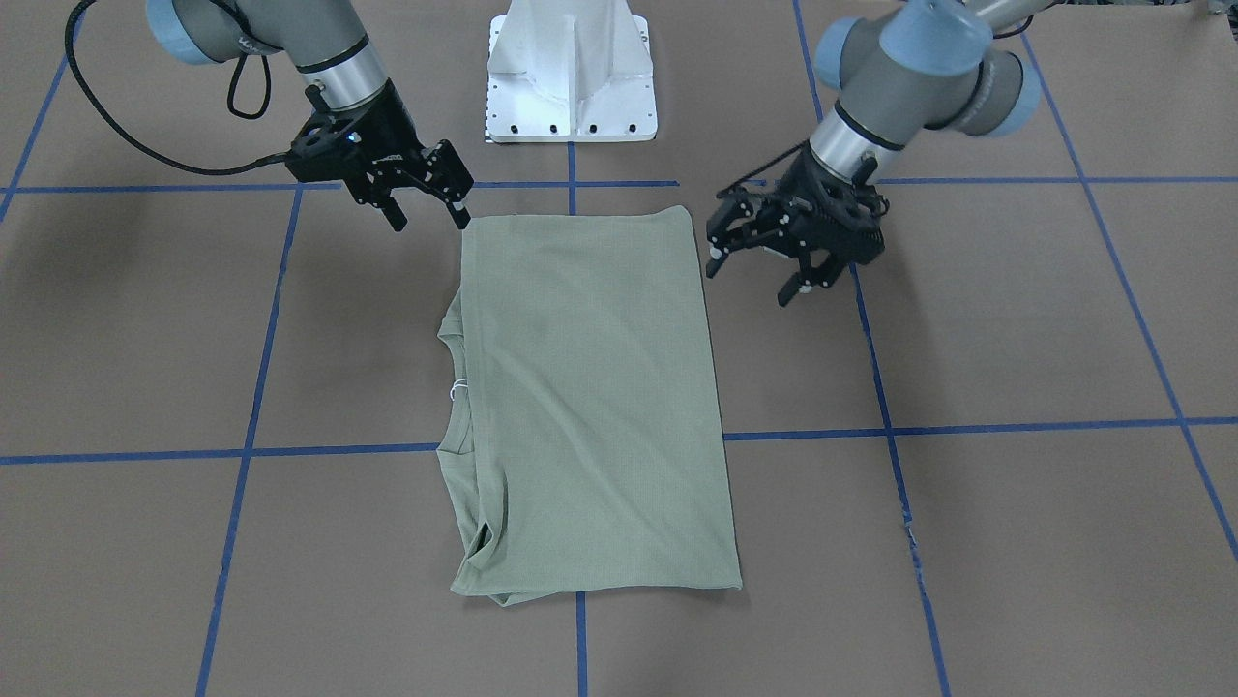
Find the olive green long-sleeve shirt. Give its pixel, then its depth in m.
(582, 439), 0.814 m
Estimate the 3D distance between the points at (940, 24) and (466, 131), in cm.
85.3
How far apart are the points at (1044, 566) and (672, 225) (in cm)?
63.1
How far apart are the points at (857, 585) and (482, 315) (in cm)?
56.7
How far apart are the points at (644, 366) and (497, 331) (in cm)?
19.9
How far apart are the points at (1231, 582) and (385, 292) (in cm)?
111.6
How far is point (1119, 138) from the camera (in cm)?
108.7
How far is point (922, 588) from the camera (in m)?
0.779
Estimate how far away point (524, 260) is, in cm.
92.4
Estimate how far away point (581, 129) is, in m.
1.016
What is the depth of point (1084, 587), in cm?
78.2
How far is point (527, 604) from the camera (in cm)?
75.2
